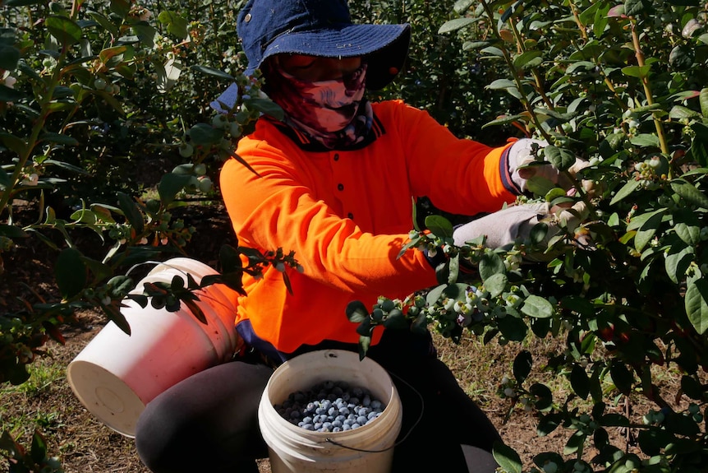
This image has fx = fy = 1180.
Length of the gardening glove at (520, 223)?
approximately 0.6 feet
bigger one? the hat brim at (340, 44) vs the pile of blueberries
the hat brim
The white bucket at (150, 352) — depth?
approximately 7.7 feet
